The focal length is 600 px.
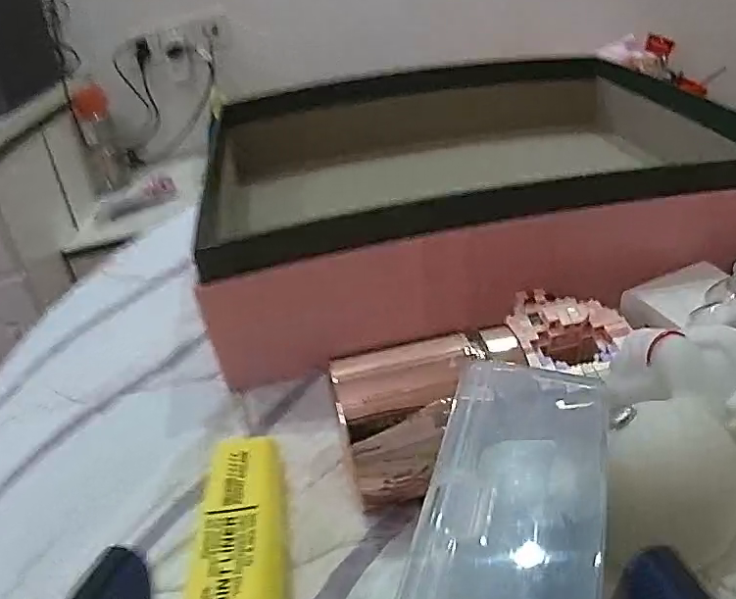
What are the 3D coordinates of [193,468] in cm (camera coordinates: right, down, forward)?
(-5.8, 5.4, 18.8)

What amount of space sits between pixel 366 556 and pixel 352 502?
0.80 inches

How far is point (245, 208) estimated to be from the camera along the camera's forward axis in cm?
36.3

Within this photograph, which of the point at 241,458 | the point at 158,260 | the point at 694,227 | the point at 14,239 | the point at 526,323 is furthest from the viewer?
the point at 14,239

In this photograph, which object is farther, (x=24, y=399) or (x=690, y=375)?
(x=24, y=399)

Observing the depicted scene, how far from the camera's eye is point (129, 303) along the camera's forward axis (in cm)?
29.2

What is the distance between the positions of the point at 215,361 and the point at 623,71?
33.9cm

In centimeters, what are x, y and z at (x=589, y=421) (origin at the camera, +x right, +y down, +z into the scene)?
(4.3, 2.3, 10.9)

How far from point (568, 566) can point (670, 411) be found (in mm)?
68

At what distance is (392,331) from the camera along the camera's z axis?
0.222 m

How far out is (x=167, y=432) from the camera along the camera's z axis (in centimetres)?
20.4

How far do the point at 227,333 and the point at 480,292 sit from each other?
0.093 m

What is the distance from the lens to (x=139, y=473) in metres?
0.188

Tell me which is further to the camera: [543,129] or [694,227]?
[543,129]

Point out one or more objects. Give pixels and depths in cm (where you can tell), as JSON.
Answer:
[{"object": "clear plastic case", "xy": [498, 570]}, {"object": "rose-gold cylinder", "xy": [390, 413], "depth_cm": 15.3}]

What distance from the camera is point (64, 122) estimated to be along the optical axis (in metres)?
1.189

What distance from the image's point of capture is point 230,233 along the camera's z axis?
287 mm

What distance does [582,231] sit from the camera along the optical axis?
0.215 meters
